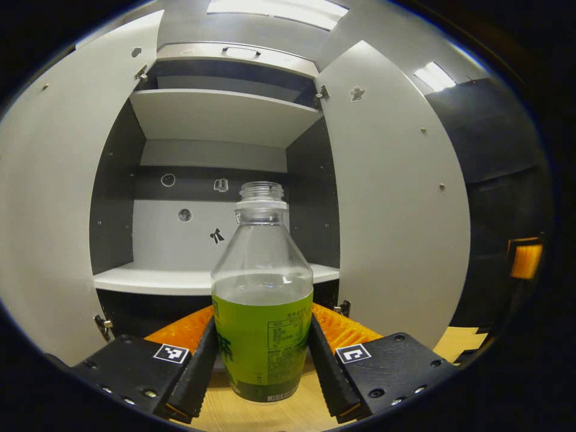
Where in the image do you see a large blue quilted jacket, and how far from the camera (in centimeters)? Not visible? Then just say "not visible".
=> not visible
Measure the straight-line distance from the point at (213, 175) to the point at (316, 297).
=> 46.7 cm
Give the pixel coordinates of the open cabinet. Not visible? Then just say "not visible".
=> (178, 254)
